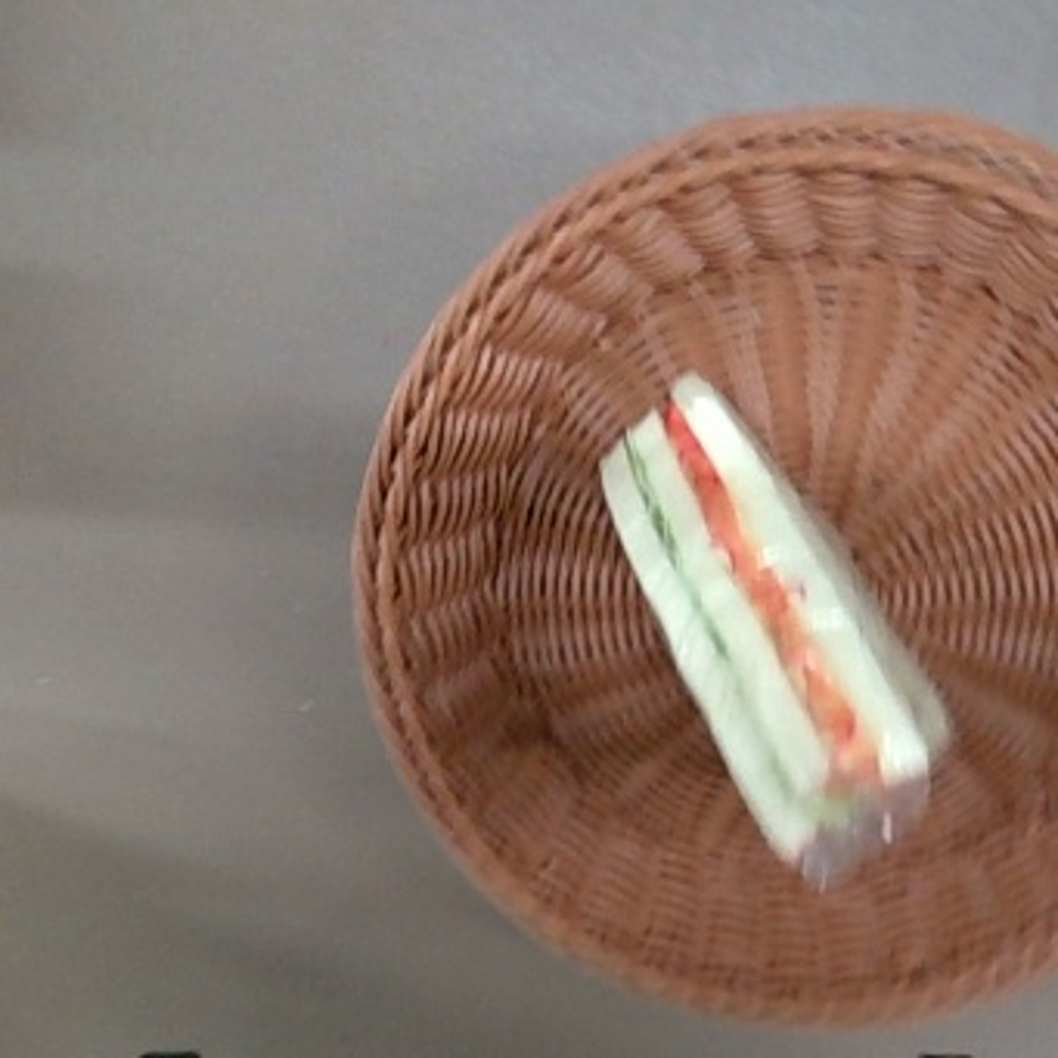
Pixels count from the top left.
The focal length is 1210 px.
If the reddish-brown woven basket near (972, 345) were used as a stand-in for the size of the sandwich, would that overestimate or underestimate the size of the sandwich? Overestimate
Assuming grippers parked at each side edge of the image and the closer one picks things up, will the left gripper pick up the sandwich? No
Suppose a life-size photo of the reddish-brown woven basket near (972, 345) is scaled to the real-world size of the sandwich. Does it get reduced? Yes
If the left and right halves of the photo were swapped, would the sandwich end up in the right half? No
